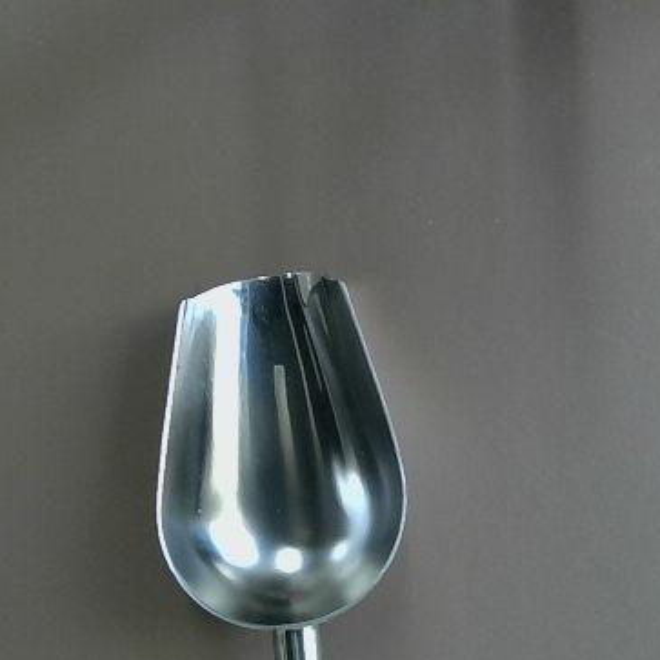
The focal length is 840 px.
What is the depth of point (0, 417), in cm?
37.6
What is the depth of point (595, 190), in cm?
34.2
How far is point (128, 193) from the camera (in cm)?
36.9
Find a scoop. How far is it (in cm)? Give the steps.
Pixel: (282, 480)
Opposite edges: (168, 560), (378, 578)
Apparent size = √((378 - 168)² + (578 - 560)²) = 211 px
Physical size ≈ 7.9 cm
Distance = focal length × physical size / apparent size = 840 × 7.9 / 211 = 31.5 cm
